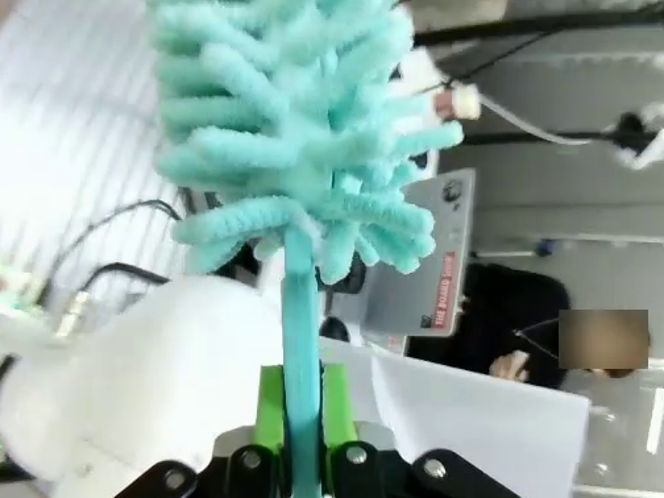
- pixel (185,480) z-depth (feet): 0.3
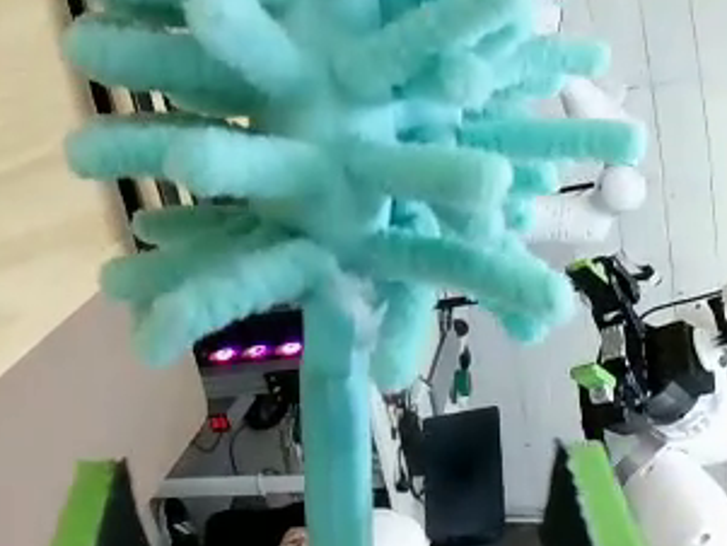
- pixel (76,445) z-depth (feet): 2.5
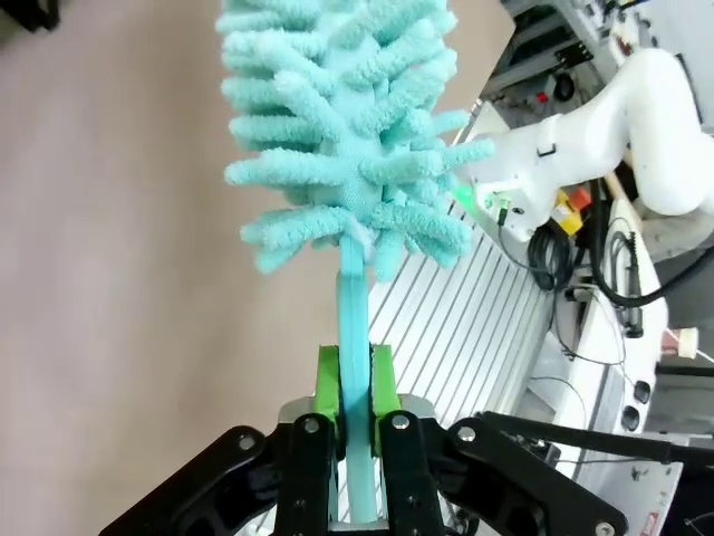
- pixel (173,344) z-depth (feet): 0.9
